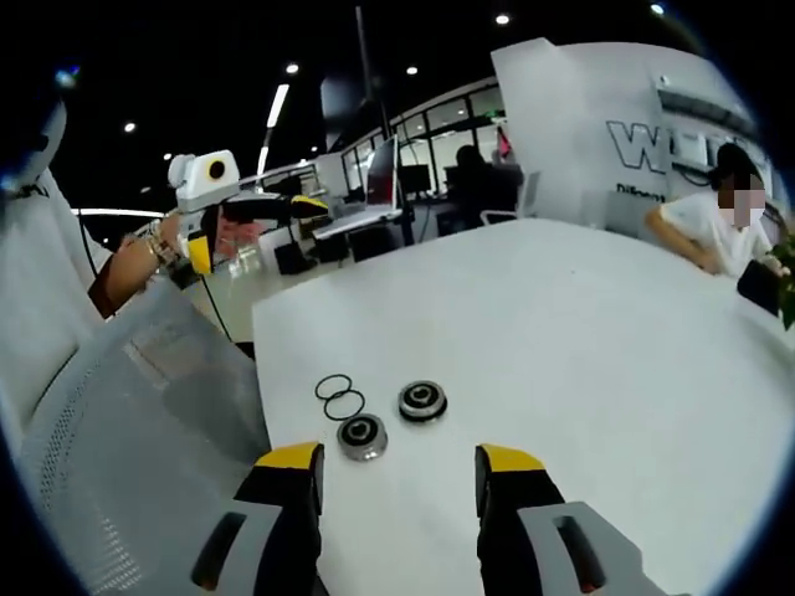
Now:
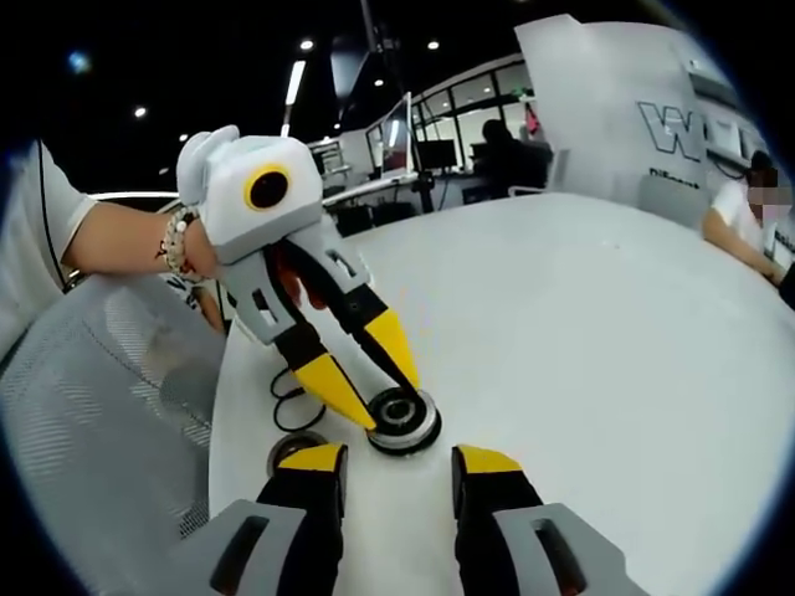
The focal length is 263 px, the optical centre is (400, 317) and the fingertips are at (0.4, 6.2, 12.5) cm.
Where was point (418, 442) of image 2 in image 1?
[435, 412]
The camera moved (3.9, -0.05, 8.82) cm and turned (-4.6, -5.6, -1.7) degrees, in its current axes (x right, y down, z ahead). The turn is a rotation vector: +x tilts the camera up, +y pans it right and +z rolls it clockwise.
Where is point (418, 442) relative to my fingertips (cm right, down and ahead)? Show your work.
Match in image 1: (435, 412)
Lens distortion: too large to triangulate
Estimated depth ≈ 12.5 cm
Right of the camera ≈ 0.9 cm
Down from the camera ≈ 6.5 cm
From the fingertips = (right, down, depth) - fingertips = (0.9, 6.5, 12.5) - (0.4, 6.2, 12.5) = (0.5, 0.3, 0.0) cm
Between the fingers? yes
